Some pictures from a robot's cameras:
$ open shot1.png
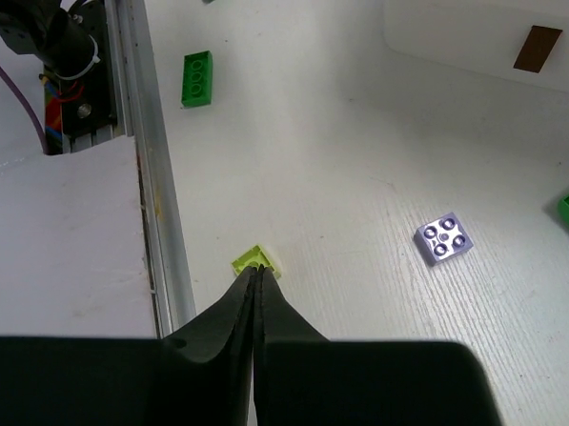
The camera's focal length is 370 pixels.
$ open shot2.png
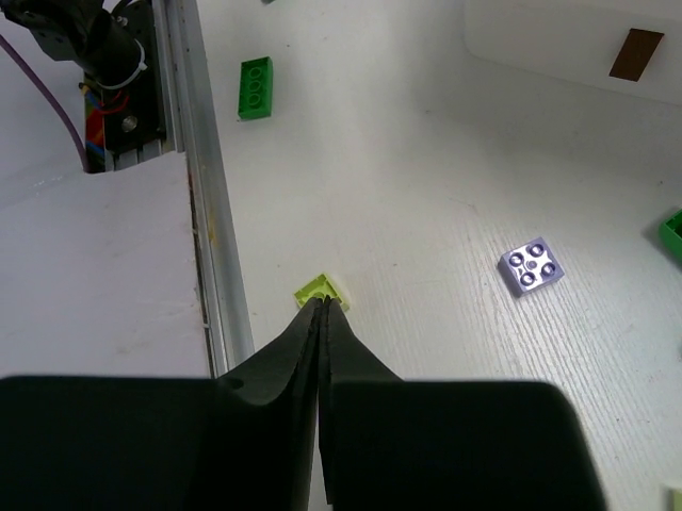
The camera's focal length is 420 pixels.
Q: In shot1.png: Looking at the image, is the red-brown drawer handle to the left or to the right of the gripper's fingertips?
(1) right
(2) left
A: 1
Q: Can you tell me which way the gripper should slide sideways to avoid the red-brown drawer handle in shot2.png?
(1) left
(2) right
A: 1
